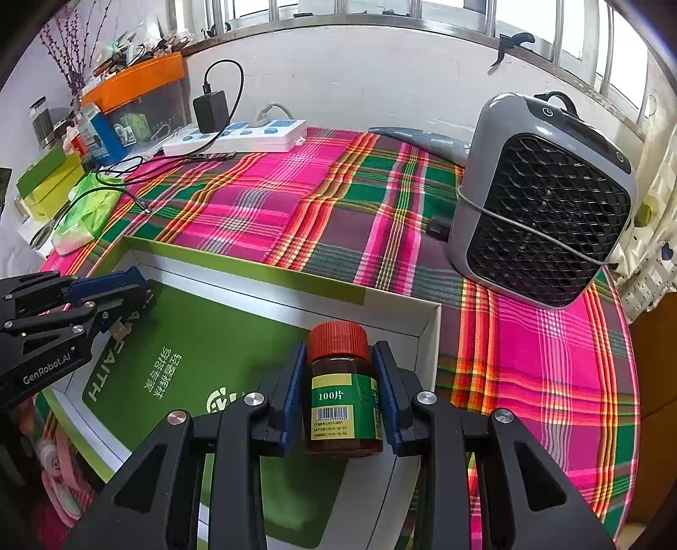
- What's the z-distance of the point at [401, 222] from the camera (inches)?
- 8.1 inches
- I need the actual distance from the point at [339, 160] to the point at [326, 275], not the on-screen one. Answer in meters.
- 0.179 meters
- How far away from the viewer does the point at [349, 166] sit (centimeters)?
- 27.7 centimeters
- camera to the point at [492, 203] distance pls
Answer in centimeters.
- 11.9 centimeters
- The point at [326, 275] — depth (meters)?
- 0.178 meters
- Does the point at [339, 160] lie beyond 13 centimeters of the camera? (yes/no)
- yes
